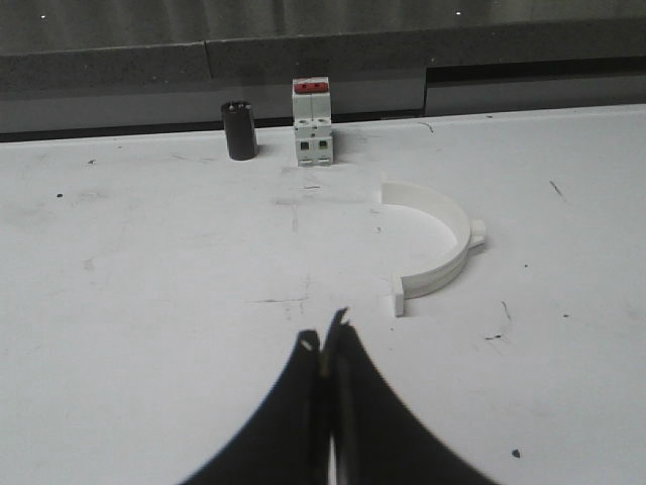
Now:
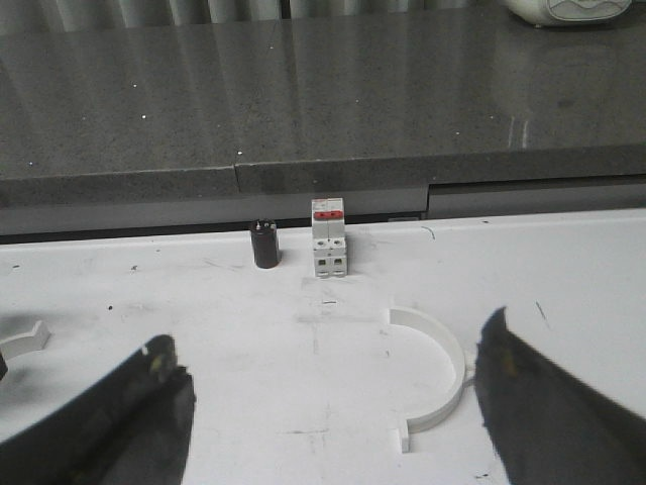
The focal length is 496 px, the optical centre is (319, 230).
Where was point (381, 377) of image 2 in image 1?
[370, 250]
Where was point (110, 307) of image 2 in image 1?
[59, 195]
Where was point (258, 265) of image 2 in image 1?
[232, 156]
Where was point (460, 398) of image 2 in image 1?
[465, 265]
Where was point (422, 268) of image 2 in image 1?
[419, 156]
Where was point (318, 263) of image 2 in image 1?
[300, 147]
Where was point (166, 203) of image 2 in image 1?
[128, 94]
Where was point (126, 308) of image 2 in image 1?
[78, 196]
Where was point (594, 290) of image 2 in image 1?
[615, 169]
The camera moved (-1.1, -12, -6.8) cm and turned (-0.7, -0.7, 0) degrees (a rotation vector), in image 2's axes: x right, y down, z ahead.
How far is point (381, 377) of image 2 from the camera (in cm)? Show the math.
Match in image 1: (370, 250)
Lens distortion: small
Without the rotation = (370, 250) rotated by (0.7, 0.7, 0) degrees = (376, 244)
Parallax in y = 244 - 377 = -133 px
Pixels from centre = 244 - 230 = 14 px
Depth = (focal length · move down - pixels from centre · move ahead) / parallax = (496 · (-12) - 14 · (-6.8)) / (-133) = (-5952 - (-95.2)) / (-133) = -5856.8 / (-133) = 44.0 cm
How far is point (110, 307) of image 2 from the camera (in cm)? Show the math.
Match in image 1: (59, 195)
Lens distortion: small
Without the rotation = (59, 195) rotated by (0.7, 0.7, 0) degrees = (66, 189)
Parallax in y = 189 - 307 = -118 px
Pixels from centre = 189 - 230 = -41 px
Depth = (focal length · move down - pixels from centre · move ahead) / parallax = (496 · (-12) - (-41) · (-6.8)) / (-118) = (-5952 - 278.8) / (-118) = -6230.8 / (-118) = 52.8 cm
